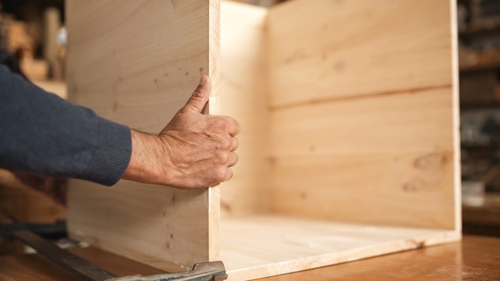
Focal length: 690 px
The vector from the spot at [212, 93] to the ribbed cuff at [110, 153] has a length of 18 centimeters.
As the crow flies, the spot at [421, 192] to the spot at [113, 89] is 64 centimeters.
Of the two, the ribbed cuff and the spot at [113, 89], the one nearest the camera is the ribbed cuff.
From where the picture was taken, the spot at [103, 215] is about 130 centimeters away.
